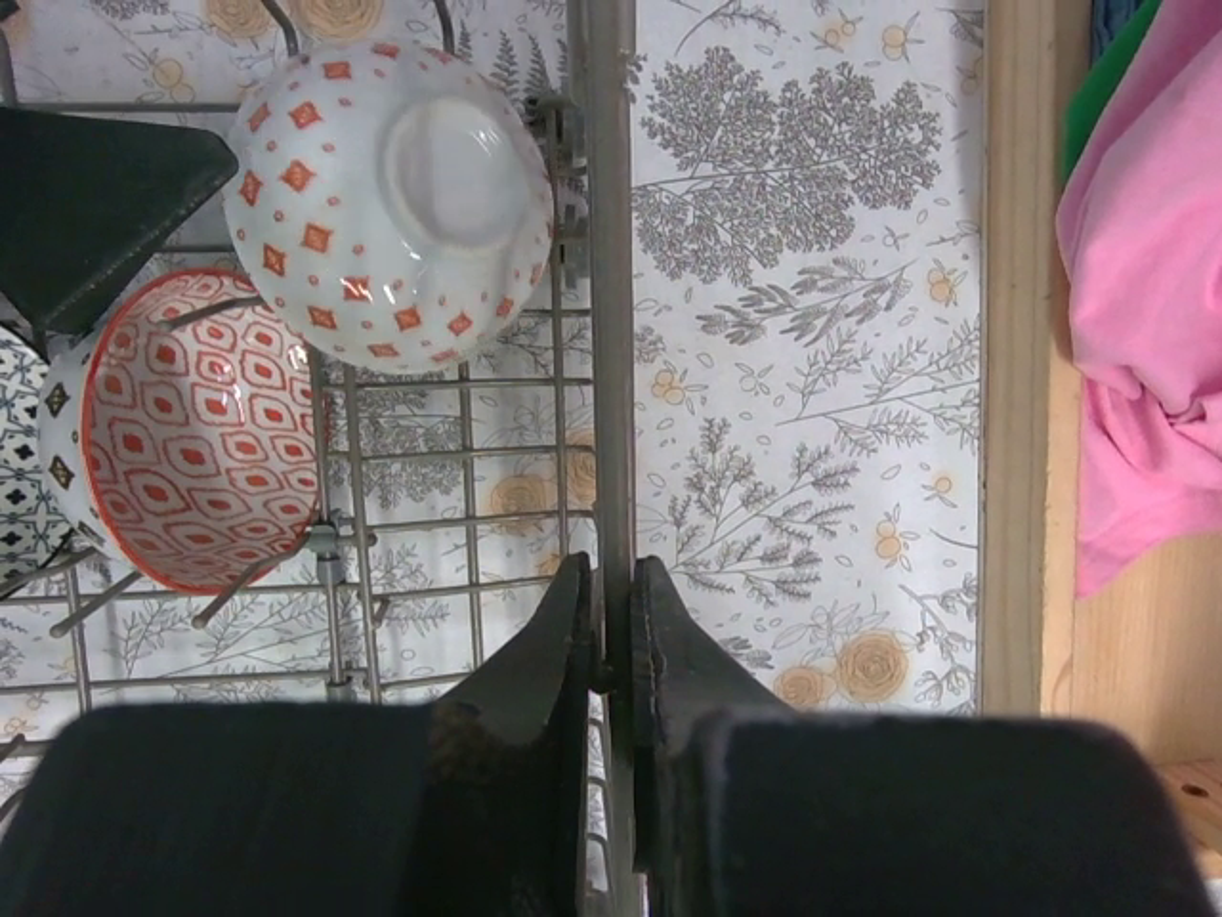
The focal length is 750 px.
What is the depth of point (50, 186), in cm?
21.0
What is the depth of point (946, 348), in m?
0.376
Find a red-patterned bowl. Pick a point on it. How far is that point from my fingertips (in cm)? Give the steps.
Where the fingertips would meet: at (614, 560), depth: about 14.9 cm
Red-patterned bowl: at (197, 421), depth: about 28.2 cm
Forward = object depth - fingertip depth = 28.2 - 14.9 = 13.3 cm
Right of the fingertips: about -15.9 cm
Down from the fingertips: about -3.6 cm
Straight-line distance = sqrt(forward^2 + right^2 + down^2) = sqrt(13.3^2 + (-15.9)^2 + (-3.6)^2) = 21.0 cm
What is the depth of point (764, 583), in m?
0.384
